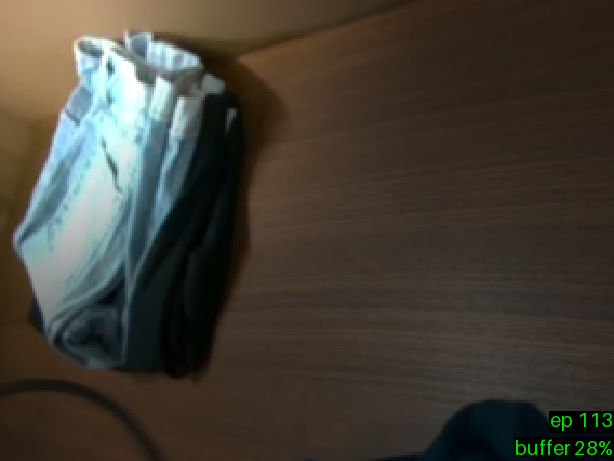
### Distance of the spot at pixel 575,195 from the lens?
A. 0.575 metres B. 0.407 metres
B

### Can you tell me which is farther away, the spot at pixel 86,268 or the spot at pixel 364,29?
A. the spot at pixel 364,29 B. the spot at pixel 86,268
B

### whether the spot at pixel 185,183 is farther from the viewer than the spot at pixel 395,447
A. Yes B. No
A

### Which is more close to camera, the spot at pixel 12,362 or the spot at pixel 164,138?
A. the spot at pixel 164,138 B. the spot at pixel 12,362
A

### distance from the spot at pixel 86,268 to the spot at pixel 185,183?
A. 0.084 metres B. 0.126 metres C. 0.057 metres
B

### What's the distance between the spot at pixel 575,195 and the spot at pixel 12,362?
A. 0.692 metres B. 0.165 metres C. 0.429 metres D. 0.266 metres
A

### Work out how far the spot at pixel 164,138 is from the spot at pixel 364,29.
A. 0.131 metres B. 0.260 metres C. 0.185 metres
C

